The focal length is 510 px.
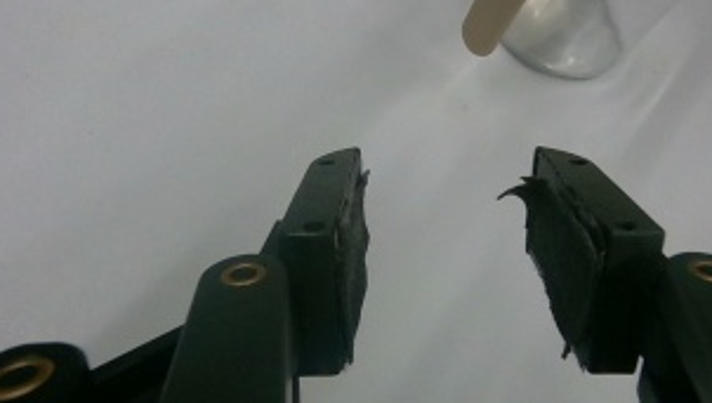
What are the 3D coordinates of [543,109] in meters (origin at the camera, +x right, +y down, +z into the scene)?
(0.087, -0.043, 0.230)

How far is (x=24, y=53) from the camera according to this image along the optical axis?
8.12 inches

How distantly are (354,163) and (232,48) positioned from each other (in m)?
0.138

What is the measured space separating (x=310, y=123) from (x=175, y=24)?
70mm

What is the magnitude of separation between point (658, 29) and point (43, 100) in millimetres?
291

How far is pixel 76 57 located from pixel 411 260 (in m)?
0.150

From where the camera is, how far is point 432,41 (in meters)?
0.236

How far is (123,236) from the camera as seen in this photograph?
0.184 meters

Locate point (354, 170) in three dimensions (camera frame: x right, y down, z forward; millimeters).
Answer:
(0, -6, 102)

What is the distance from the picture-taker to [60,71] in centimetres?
20.5

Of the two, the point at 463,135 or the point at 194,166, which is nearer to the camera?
the point at 194,166

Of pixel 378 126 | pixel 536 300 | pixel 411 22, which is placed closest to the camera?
pixel 536 300

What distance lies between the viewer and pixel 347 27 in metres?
0.232

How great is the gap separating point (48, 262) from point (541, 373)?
0.570ft

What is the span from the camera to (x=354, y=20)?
9.23 inches

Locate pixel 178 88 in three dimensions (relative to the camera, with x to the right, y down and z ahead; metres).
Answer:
(-0.069, -0.044, 0.209)

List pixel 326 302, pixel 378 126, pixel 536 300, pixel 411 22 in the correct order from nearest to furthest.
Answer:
1. pixel 326 302
2. pixel 536 300
3. pixel 378 126
4. pixel 411 22

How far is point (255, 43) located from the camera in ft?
0.729

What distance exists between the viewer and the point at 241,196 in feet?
0.640

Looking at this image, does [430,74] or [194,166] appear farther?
[430,74]

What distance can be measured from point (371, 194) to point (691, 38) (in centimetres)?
20.8

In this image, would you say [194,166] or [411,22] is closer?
[194,166]

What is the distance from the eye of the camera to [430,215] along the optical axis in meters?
0.202
